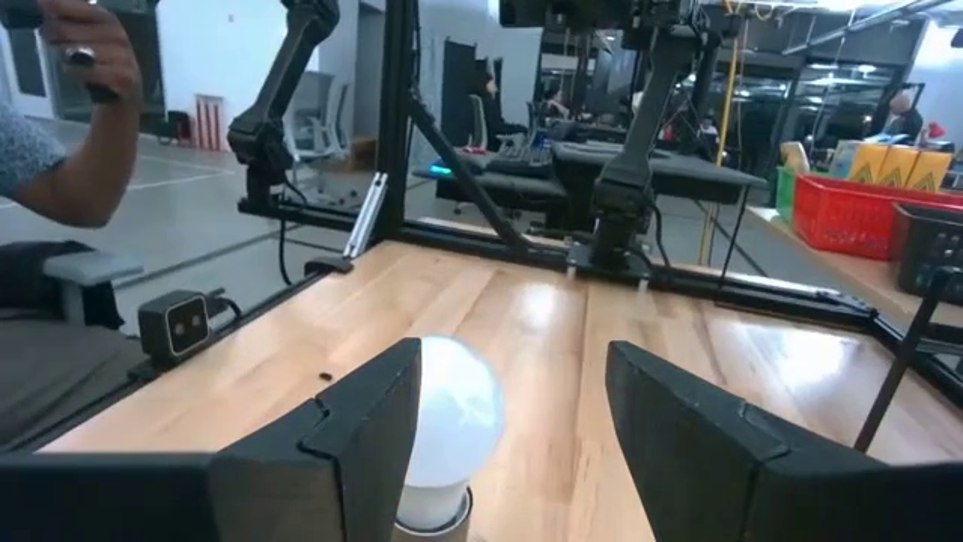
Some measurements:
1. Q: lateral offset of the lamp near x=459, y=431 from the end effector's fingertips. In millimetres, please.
17 mm to the left
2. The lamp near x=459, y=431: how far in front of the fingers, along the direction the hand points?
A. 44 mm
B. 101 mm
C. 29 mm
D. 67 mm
A.
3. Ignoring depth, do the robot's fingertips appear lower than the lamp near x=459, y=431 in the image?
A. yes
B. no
B.
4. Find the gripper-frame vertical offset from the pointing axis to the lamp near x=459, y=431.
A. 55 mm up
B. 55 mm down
B.
